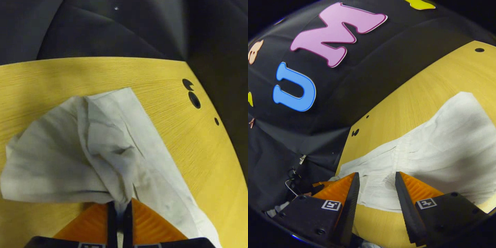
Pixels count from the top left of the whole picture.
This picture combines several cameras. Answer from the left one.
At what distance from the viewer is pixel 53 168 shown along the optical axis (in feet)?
0.476

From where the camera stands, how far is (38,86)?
0.178 meters

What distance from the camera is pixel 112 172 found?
15.7 cm

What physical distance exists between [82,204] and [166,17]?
0.503 metres

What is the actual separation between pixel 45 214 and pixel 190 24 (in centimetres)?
54.4

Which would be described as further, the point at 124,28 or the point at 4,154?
the point at 124,28

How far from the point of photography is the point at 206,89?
461 mm

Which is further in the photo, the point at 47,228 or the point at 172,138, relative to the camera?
the point at 172,138

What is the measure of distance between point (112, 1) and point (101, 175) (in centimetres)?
47.6

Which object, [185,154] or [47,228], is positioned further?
[185,154]

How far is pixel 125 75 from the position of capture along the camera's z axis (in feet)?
0.930

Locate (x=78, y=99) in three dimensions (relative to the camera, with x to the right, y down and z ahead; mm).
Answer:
(-53, -32, 187)

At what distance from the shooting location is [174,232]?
0.078 m

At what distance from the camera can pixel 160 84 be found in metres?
0.342

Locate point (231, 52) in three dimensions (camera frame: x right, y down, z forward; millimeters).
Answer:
(276, -208, 328)

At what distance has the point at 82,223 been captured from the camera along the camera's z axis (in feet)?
0.284

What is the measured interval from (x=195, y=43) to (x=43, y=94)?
1.432 feet

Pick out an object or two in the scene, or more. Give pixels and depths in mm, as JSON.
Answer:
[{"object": "white trousers", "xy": [102, 154], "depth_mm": 165}]
